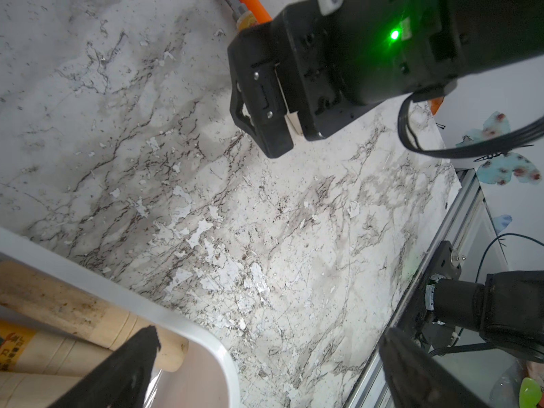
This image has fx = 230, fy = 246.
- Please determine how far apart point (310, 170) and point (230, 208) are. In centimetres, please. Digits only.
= 11.5
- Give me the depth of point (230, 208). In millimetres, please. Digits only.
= 226
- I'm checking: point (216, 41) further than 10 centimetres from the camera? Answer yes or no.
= Yes.
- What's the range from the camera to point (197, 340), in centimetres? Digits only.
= 13.1
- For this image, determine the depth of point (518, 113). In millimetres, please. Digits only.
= 438
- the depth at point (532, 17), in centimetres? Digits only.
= 7.1
